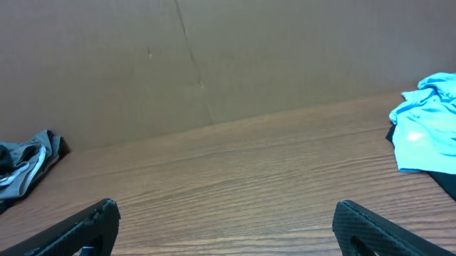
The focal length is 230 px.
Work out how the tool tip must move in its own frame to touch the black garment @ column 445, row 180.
right 28.9 cm, then down 11.9 cm, then forward 17.6 cm
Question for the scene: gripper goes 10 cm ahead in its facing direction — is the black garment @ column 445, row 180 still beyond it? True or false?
true
